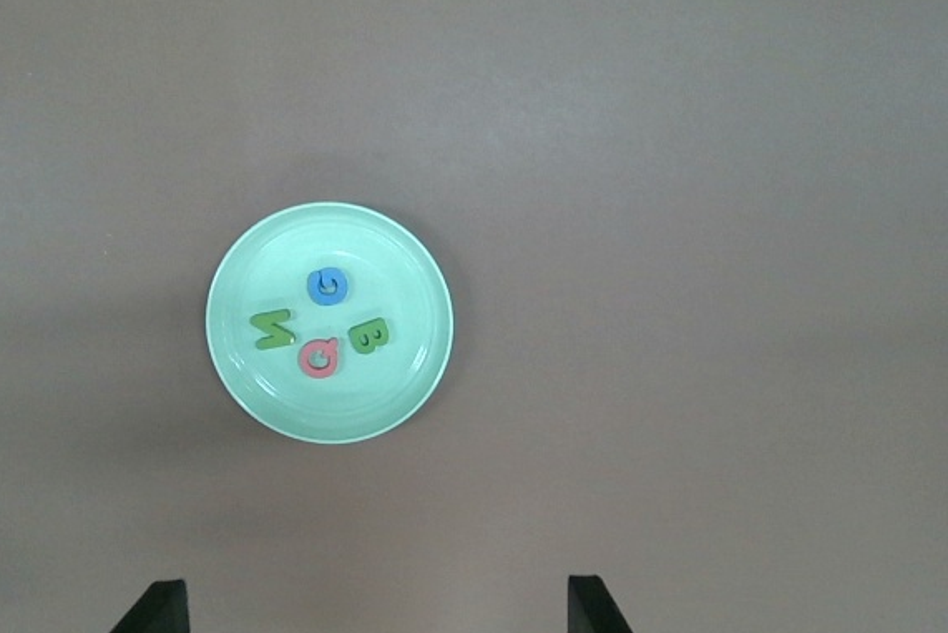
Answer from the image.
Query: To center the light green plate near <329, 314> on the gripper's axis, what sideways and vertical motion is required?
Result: Left by 62mm, up by 49mm.
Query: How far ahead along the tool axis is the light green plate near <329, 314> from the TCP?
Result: 385mm.
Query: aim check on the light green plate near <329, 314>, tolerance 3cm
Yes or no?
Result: No.
